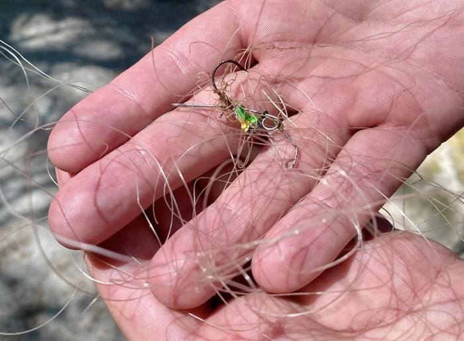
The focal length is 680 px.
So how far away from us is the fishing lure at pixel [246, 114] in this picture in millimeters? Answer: 179
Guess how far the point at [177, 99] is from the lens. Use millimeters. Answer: 182
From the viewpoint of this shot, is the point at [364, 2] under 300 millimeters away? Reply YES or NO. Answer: YES
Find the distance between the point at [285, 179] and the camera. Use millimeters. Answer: 175
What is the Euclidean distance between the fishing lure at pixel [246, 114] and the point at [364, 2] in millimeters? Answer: 50
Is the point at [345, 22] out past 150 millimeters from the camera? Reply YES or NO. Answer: YES
